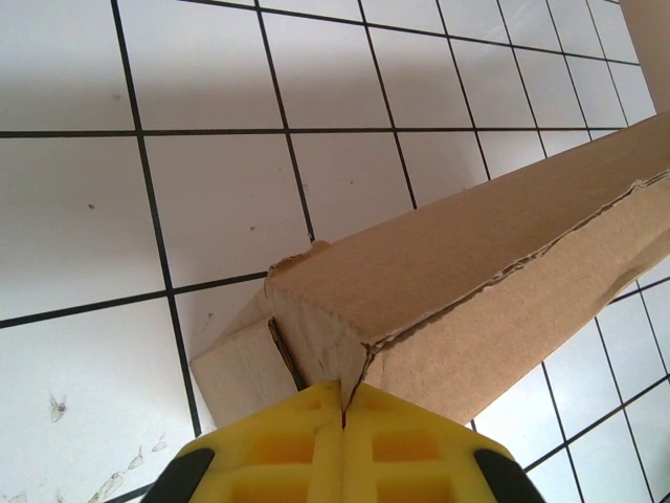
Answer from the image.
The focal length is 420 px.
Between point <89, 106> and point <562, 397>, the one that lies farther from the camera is point <562, 397>.
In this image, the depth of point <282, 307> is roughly 4.4in.
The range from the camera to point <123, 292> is 9.1in.
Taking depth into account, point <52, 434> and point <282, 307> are 6.8in apart.
